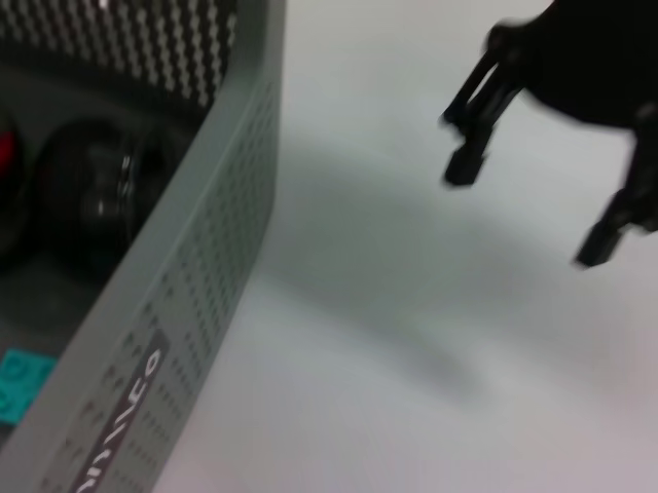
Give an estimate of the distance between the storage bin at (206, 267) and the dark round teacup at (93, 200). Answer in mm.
~72 millimeters
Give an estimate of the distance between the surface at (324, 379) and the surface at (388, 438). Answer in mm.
~40 millimeters
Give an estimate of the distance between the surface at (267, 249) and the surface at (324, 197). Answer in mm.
~47 millimeters
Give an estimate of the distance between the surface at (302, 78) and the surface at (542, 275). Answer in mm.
~190 millimeters
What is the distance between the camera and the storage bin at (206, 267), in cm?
Close to 22.5 centimeters.
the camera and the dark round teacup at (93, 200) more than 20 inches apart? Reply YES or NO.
NO
